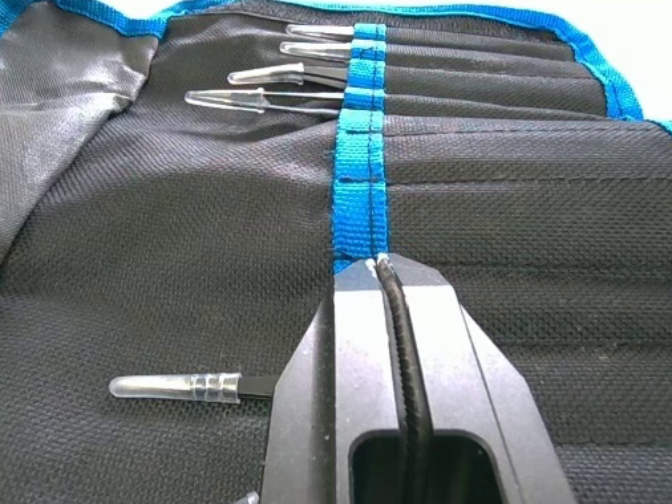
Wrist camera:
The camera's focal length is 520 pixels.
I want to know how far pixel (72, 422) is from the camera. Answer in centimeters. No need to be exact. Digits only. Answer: 9
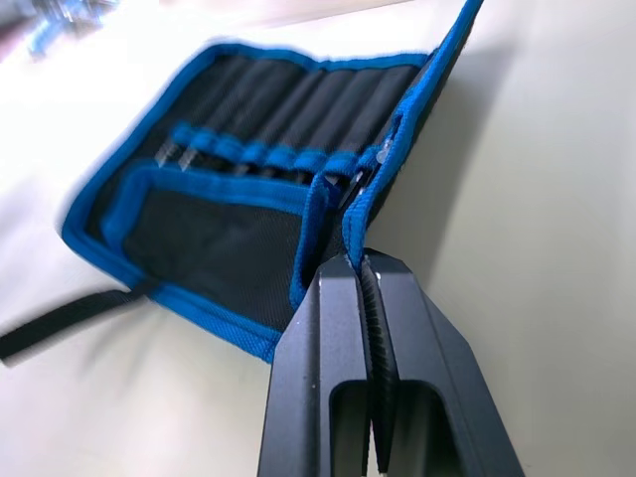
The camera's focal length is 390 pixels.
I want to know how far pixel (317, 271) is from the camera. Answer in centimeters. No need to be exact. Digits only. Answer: 8
